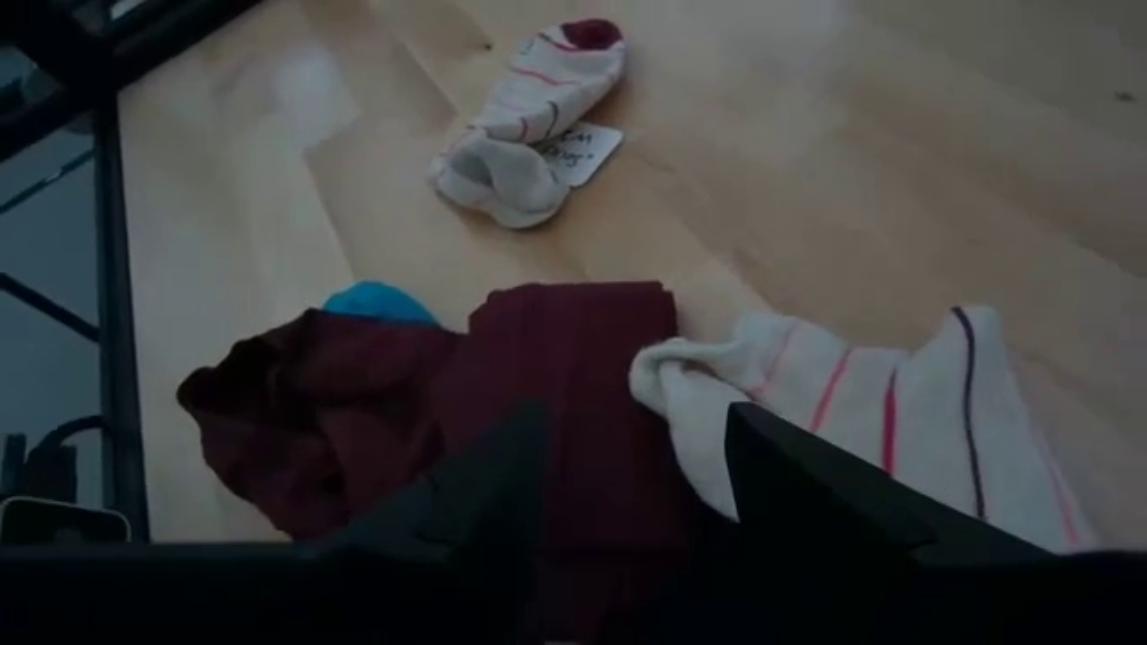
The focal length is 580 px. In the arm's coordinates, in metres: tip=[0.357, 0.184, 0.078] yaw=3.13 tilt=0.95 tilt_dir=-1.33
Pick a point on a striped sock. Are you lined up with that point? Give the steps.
Striped sock: pixel (843, 414)
Where the gripper would land if lowered vertically: (689, 504)
Gap right in the picture: about 0.045 m
Gap up in the picture: about 0.022 m
Picture right, in the arm's axes = (cos(yaw), sin(yaw)) = (cos(3.13), sin(3.13)) = (-1.000, 0.012)
Picture up, in the arm's axes = (-sin(yaw), cos(yaw)) = (-0.012, -1.000)
Move = gap right * picture right + gap up * picture up = 0.045 * (-1.000, 0.012) + 0.022 * (-0.012, -1.000) = (-0.045, -0.021) m
New position = tip + move = (0.357, 0.184) + (-0.045, -0.021) = (0.312, 0.163) m
Distance to move = sqrt((-0.045)^2 + (-0.021)^2) = 0.050 m
Lined up (within 0.02 m)? 0.050 >= 0.02, so no
